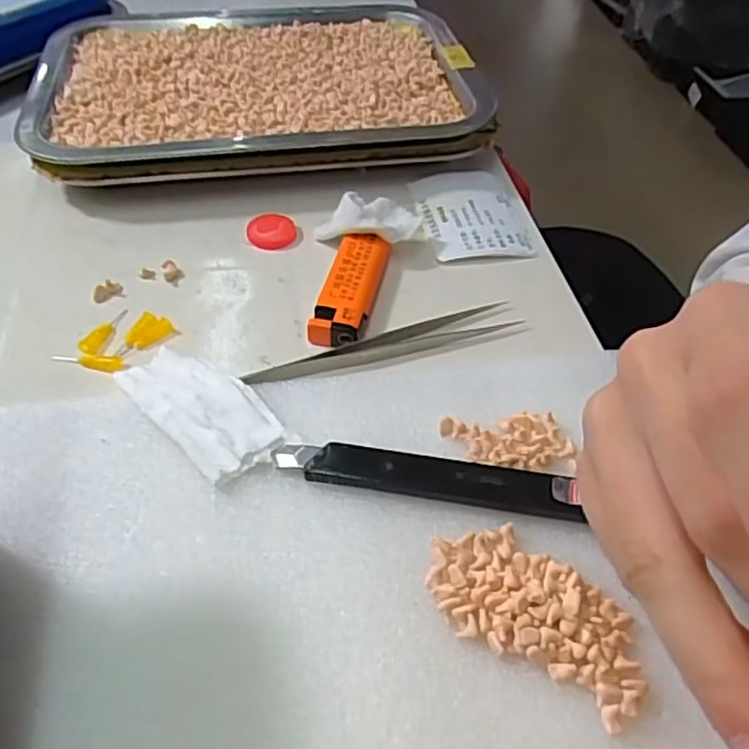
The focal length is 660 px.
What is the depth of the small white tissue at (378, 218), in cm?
33.4
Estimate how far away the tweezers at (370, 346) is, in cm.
29.2
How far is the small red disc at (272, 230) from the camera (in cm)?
34.8
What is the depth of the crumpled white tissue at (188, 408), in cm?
26.2
